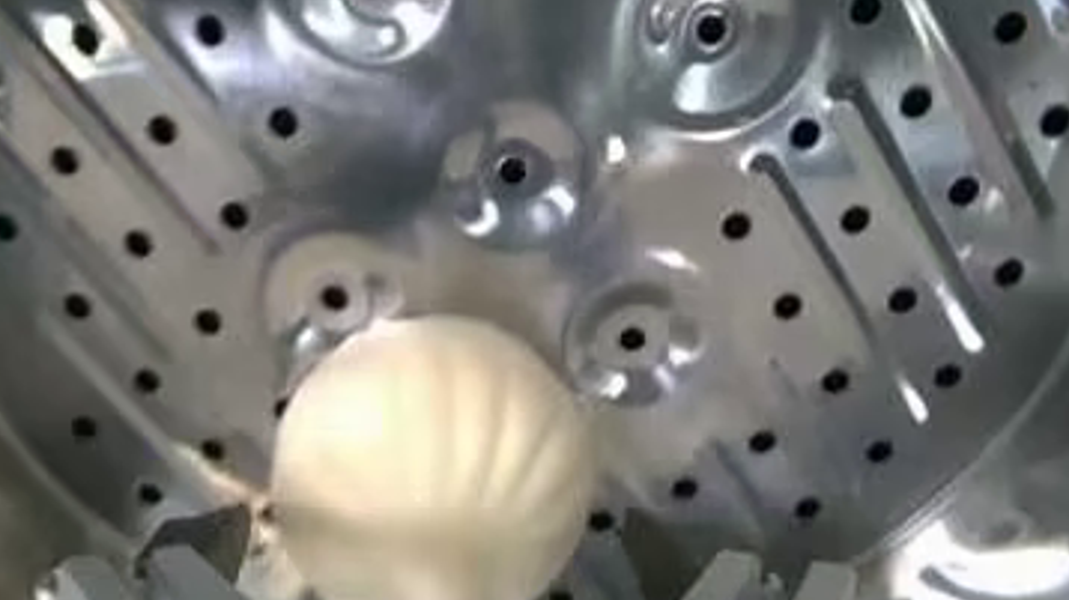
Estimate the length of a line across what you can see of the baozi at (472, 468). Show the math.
Real span ≈ 7.9 cm
Edge pixels: (273, 468), (595, 468)
Span in pixels = 595 - 273 = 322 px
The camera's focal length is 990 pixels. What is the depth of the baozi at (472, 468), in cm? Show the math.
Depth = focal length * real span / span in pixels = 990 * 7.9 / 322 = 24.3 cm
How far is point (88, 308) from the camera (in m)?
0.242
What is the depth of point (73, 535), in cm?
25.7
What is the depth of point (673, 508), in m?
0.263
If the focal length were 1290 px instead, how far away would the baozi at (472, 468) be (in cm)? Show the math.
Depth = focal length * real span / span in pixels = 1290 * 7.9 / 322 = 31.6 cm
